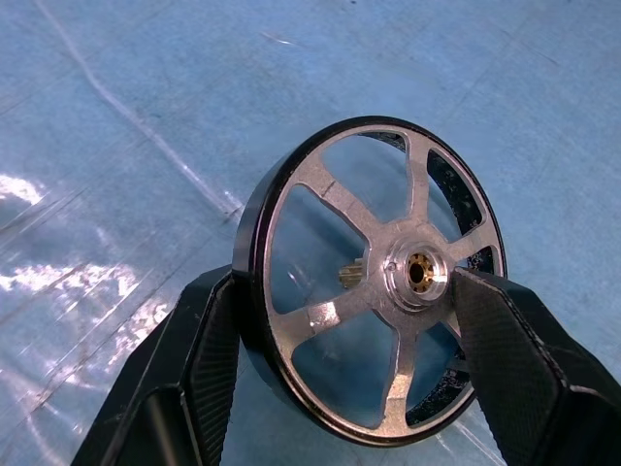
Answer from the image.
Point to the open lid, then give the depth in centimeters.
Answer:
I can't spot any open lid.
From the camera, how far is the spoked rotor at (x=374, y=282)? A rough figure will do. Answer in a sentence.
Answer:
The spoked rotor at (x=374, y=282) is at a depth of 10 centimeters.
